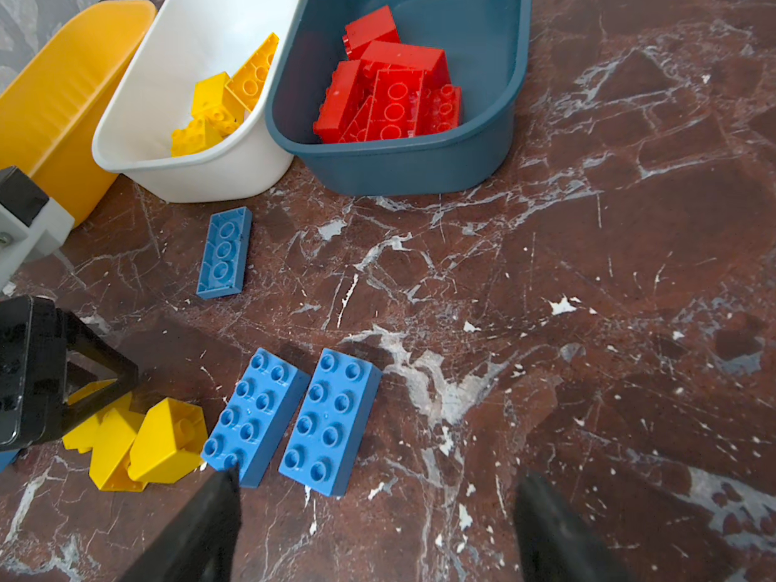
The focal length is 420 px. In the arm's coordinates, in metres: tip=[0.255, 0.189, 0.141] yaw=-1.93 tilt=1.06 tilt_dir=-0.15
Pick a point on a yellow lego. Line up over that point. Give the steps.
Yellow lego: at (121, 422)
Spot straight below the gripper: (462, 509)
Error right in the picture ≈ -0.189 m
Error up in the picture ≈ 0.043 m
Picture right, in the arm's axes = (cos(yaw), sin(yaw)) = (cos(-1.93), sin(-1.93)) = (-0.352, -0.936)
Picture up, in the arm's axes = (-sin(yaw), cos(yaw)) = (0.936, -0.352)
Move = error right × picture right + error up × picture up = -0.189 × (-0.352, -0.936) + 0.043 × (0.936, -0.352) = (0.107, 0.162) m
New position = tip + move = (0.255, 0.189) + (0.107, 0.162) = (0.362, 0.351) m
Length of the move = √(0.107² + 0.162²) = 0.194 m
Lined up already (within 0.02 m)? 0.194 ≥ 0.02, so no
